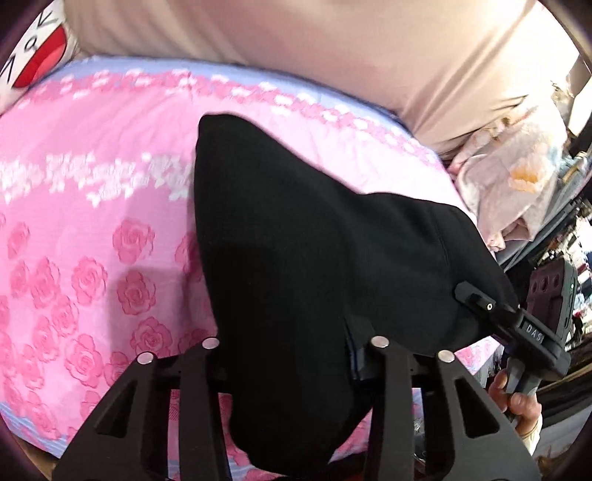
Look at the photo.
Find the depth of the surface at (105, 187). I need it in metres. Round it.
It's 0.15 m away.
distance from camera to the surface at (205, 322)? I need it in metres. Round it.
0.14 m.
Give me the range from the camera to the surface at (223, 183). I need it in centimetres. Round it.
Somewhere near 15 cm.
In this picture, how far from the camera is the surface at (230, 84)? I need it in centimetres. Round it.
Somewhere near 35 cm.
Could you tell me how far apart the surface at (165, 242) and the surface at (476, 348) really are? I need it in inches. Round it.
It comes to 16 in.
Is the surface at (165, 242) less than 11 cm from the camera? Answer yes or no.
No
